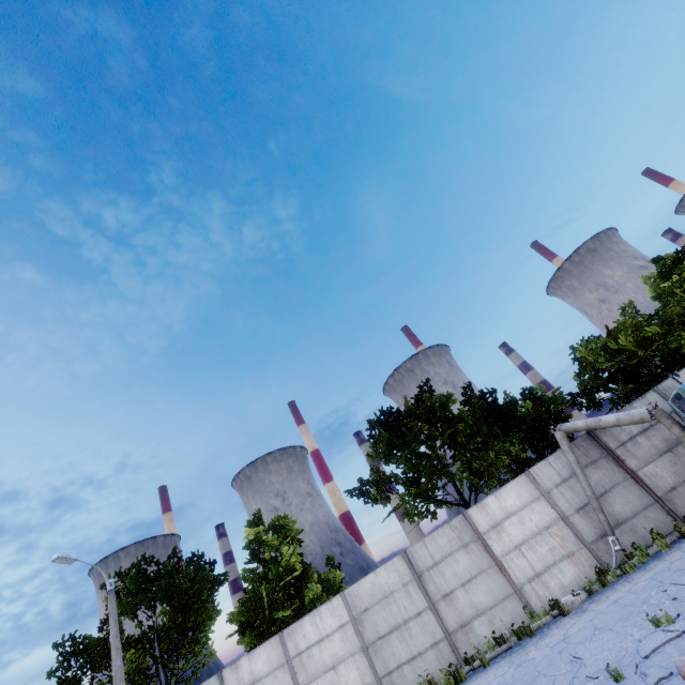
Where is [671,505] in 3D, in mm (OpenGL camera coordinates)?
(11231, -5570, -11688)

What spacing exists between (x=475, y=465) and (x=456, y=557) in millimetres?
4734

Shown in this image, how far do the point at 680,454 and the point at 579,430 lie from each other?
3.08m

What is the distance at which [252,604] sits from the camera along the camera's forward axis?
14945mm

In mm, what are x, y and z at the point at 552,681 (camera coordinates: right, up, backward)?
(4721, -7603, -7688)

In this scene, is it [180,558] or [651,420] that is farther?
[180,558]

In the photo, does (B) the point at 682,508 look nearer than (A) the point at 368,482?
Yes

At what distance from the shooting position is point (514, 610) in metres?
11.8

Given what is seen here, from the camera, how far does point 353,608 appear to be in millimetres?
13188

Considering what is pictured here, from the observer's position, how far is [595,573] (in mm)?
10828

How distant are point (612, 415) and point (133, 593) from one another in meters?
24.9

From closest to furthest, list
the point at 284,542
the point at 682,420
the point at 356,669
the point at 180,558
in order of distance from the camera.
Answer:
the point at 682,420
the point at 356,669
the point at 284,542
the point at 180,558

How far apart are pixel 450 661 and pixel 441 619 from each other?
46.4 inches

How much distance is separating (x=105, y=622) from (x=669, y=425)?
30499 mm

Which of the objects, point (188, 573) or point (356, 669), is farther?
point (188, 573)

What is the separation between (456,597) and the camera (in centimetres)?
1245

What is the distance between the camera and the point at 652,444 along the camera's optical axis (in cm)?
1249

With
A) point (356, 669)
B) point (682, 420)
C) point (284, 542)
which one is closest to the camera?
point (682, 420)

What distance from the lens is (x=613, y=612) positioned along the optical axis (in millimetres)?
8867

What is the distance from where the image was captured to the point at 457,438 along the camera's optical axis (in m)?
16.0

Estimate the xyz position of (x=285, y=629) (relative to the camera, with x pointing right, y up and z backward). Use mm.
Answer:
(-2267, -11380, -13562)

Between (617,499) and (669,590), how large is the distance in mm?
4541

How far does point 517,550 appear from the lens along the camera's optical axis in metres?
12.5
